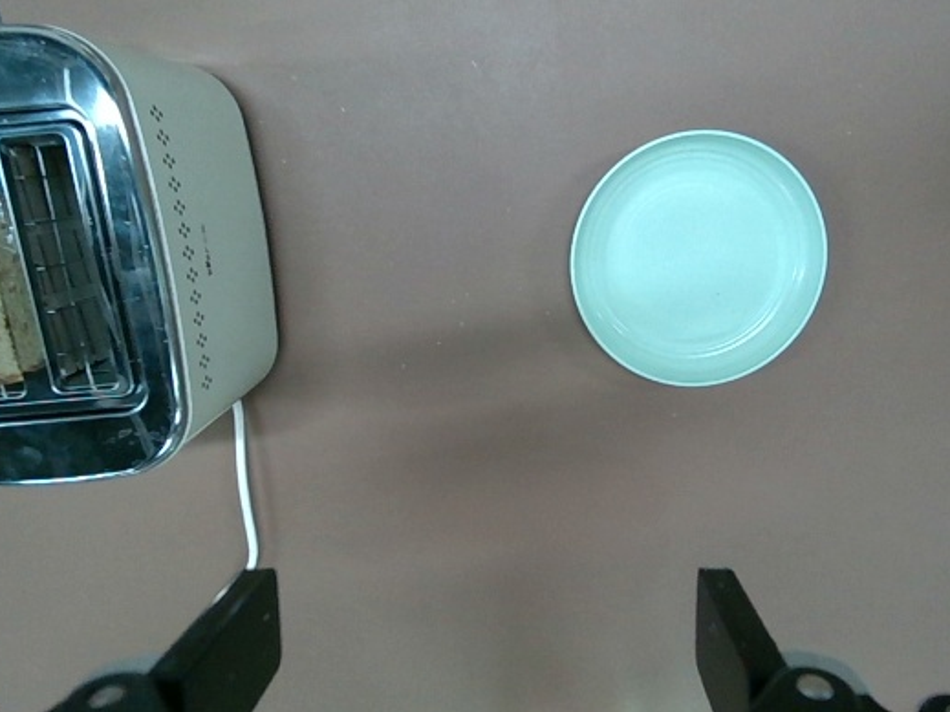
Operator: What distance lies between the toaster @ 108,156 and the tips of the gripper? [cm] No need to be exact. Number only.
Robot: 33
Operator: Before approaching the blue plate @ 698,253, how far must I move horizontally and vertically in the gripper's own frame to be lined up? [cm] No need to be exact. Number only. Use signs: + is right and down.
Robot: 14, -8
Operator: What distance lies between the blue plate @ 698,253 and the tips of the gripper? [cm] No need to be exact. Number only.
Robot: 44
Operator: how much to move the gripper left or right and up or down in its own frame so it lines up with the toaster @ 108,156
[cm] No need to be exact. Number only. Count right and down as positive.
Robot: -21, -13
